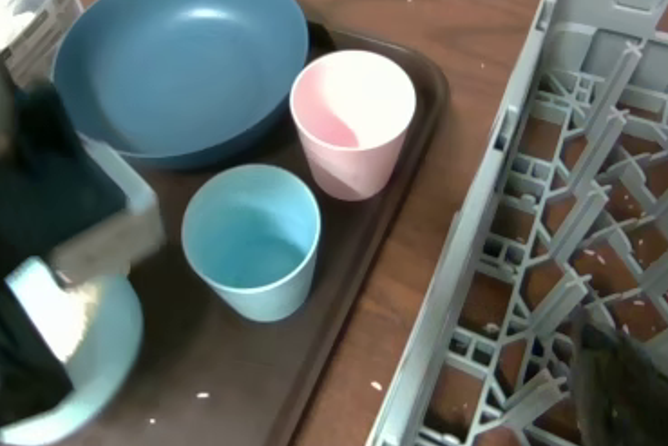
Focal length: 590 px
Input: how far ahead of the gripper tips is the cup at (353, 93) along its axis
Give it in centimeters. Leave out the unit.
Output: 29.8
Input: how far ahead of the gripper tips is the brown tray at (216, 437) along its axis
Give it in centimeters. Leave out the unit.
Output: 17.1
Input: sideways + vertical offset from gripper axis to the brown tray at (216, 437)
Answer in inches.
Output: left by 1.3, down by 8.5
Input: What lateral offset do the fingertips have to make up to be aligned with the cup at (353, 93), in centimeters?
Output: right by 5.3
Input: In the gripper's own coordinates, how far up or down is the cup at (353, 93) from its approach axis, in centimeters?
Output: down by 4.8
